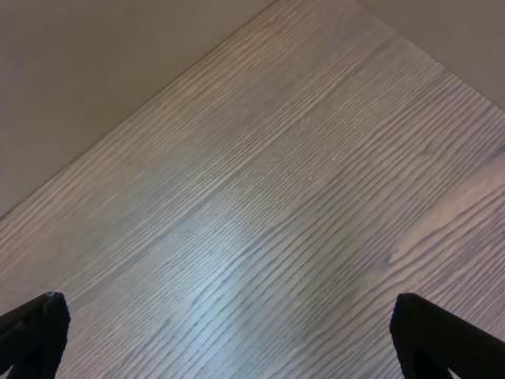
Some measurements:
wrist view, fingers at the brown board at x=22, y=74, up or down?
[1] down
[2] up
[2]
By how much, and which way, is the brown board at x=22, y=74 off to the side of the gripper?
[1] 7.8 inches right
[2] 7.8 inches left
[2]
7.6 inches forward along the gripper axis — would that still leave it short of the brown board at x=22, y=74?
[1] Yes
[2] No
[1]
